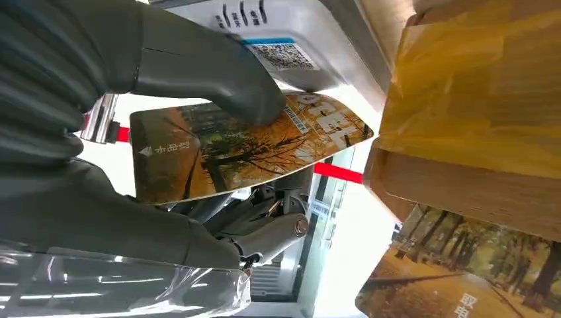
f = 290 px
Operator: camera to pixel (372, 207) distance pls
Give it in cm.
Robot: Roughly 365 centimetres.
